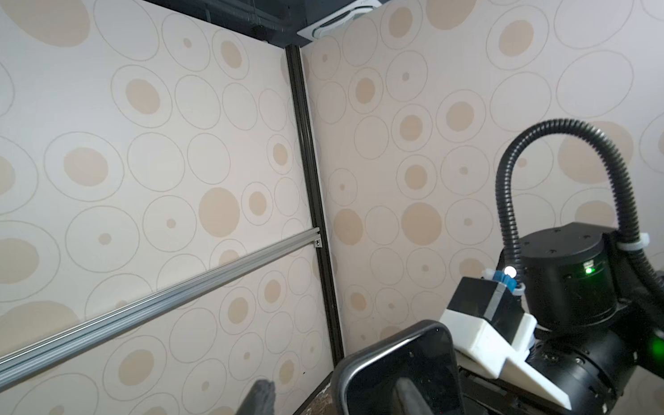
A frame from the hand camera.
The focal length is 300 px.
z offset the spot at pixel x=278, y=240 from the spot at pixel x=84, y=103	0.330 m.
z offset the spot at pixel x=173, y=392 from the spot at pixel x=587, y=267	0.371 m.
z offset the spot at pixel x=581, y=174 from the spot at pixel x=55, y=370	0.136 m.
the spot at pixel x=224, y=257 depth value	0.688 m.
